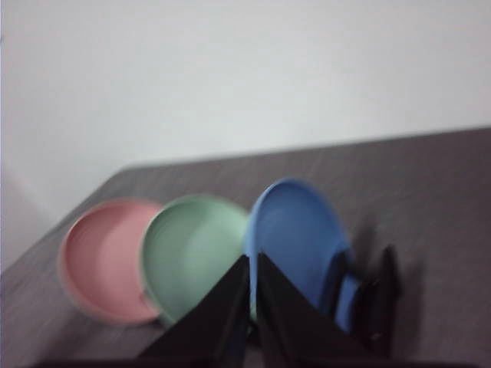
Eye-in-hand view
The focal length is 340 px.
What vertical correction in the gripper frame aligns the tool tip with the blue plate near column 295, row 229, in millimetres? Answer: Down by 122 mm.
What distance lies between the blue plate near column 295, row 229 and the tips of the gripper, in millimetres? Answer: 281 mm.
